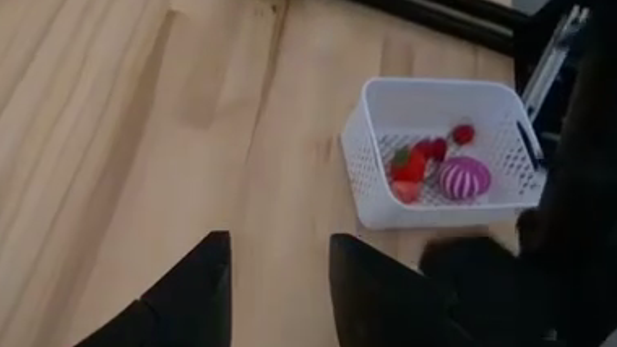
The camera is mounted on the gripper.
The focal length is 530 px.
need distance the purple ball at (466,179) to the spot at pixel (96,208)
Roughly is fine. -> ~40 centimetres
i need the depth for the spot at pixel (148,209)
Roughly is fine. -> I'd estimate 51 centimetres.
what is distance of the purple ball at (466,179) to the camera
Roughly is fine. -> The purple ball at (466,179) sits about 61 centimetres away.
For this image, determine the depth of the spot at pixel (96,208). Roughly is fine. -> The spot at pixel (96,208) sits about 49 centimetres away.
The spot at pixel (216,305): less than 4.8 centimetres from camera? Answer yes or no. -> no
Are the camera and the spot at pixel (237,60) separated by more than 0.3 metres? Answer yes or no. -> yes
